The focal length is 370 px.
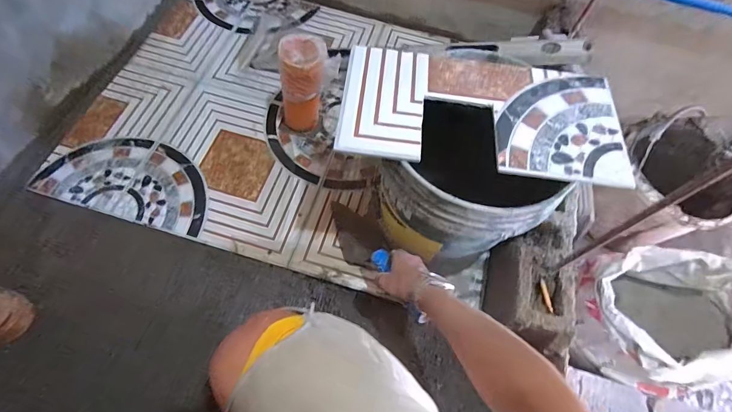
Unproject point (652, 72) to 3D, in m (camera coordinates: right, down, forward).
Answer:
(0.763, -0.355, 0.975)

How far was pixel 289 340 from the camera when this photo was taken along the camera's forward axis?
0.348 metres

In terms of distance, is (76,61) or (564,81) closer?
(564,81)

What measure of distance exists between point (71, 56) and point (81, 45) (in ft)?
0.134

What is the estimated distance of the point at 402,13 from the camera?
41.27 inches

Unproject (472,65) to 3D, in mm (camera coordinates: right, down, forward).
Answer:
(164, -217, 566)

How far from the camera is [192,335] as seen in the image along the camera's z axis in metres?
0.723

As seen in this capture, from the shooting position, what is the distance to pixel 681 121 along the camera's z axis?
110.5 centimetres

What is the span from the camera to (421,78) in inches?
21.46

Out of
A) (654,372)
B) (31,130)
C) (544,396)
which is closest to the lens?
(544,396)

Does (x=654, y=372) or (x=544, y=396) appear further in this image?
(x=654, y=372)

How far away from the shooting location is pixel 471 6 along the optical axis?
0.967 metres

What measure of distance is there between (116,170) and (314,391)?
79.7cm

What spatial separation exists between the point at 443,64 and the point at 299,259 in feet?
1.521

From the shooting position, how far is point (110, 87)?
0.974 meters

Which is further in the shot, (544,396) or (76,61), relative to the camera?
(76,61)

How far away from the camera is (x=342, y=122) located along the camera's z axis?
1.621ft

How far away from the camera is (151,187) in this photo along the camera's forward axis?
833 millimetres

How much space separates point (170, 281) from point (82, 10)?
0.714 m

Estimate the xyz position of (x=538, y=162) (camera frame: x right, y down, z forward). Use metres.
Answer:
(0.231, -0.058, 0.491)

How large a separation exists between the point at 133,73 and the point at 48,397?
79.4 centimetres

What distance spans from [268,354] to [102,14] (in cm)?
104.6

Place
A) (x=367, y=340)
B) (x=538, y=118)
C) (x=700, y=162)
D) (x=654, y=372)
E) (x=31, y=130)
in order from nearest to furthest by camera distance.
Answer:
(x=367, y=340)
(x=538, y=118)
(x=654, y=372)
(x=31, y=130)
(x=700, y=162)
